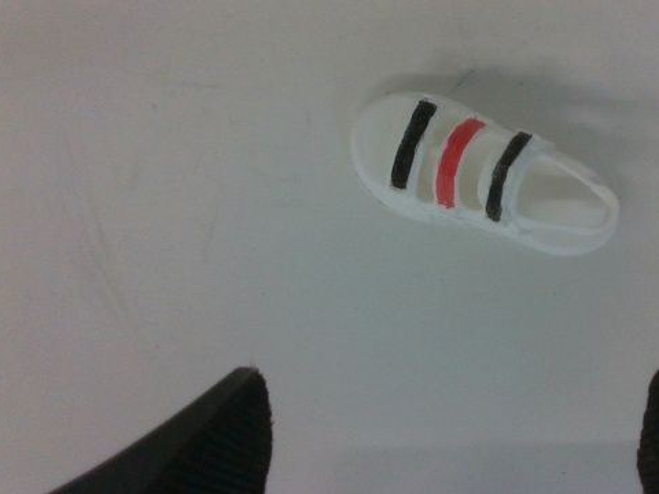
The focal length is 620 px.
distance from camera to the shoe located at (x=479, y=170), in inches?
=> About 10.1 inches.
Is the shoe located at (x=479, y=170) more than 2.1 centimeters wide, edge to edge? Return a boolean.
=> True
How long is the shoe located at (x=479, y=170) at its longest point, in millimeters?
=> About 129 millimeters.
